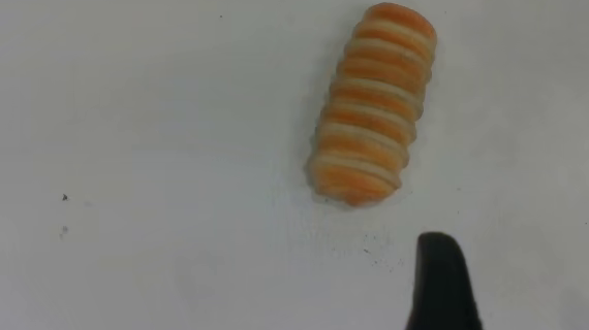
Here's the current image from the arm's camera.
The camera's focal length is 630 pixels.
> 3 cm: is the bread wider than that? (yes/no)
Yes.
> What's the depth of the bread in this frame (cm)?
Approx. 40.8 cm.
